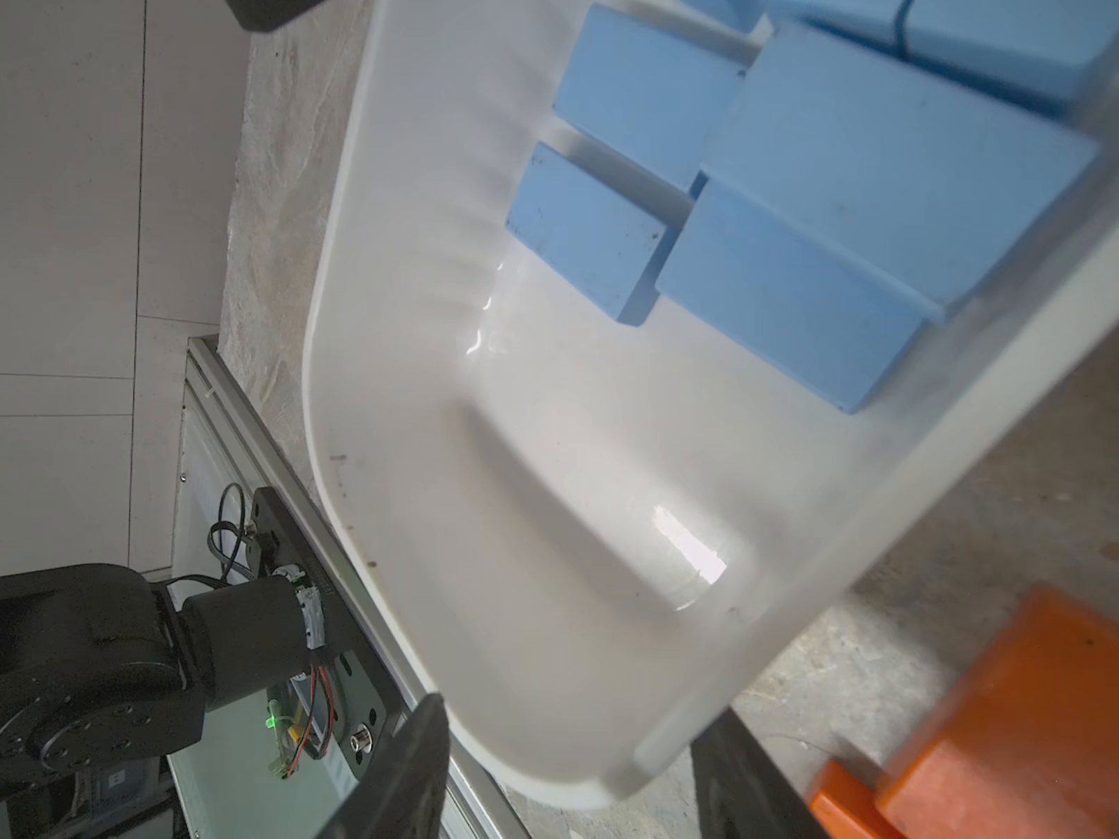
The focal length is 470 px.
Prompt: Would pulling the blue cube near <587, 231> toward the blue block near <914, 173> mean dragging it to the left in the image?
Response: no

Prompt: If a caption for this image read 'the blue block near <914, 173> is on the left, the blue cube near <587, 231> is on the right', would the caption contain an error?
Response: yes

Prompt: If a function returns true when its first argument is nearer the camera, does `check(the blue block near <914, 173>, the blue cube near <587, 231>)` return true?
Response: yes

